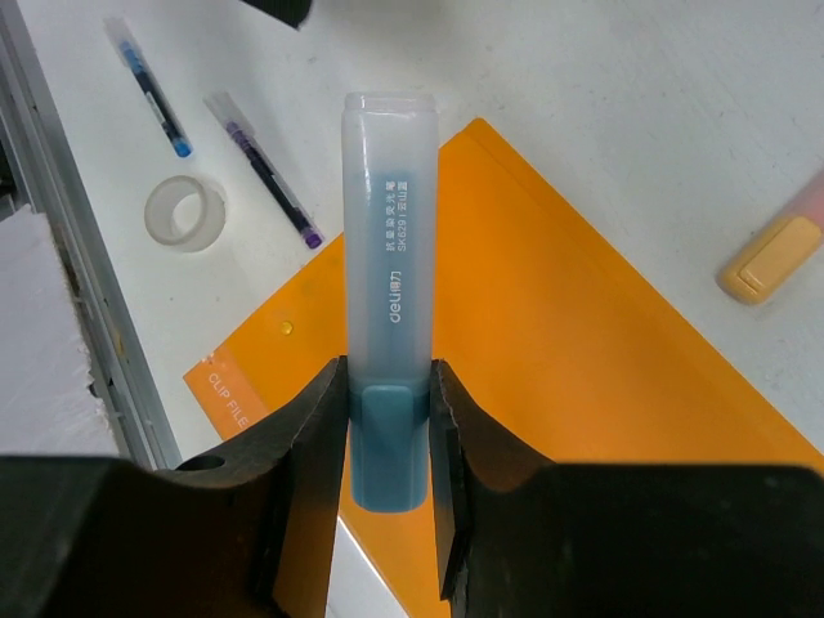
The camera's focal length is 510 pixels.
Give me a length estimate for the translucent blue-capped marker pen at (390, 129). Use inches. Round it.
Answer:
4 inches
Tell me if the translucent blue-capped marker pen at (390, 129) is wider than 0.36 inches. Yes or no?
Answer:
yes
